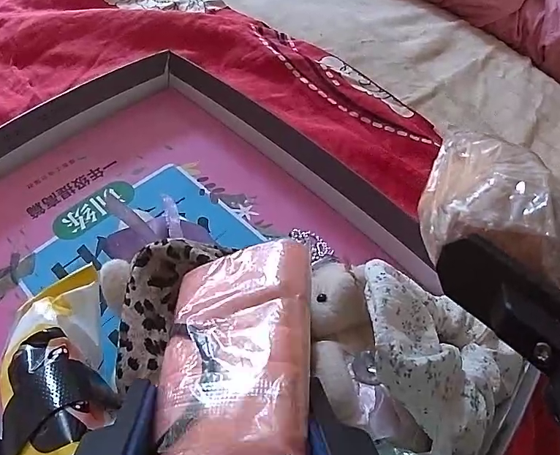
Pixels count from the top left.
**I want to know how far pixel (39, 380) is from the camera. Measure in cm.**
12.5

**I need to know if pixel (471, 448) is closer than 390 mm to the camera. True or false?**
True.

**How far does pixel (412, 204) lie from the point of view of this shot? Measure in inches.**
11.2

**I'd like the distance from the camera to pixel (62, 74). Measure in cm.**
30.2

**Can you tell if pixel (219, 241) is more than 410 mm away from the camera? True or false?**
False.

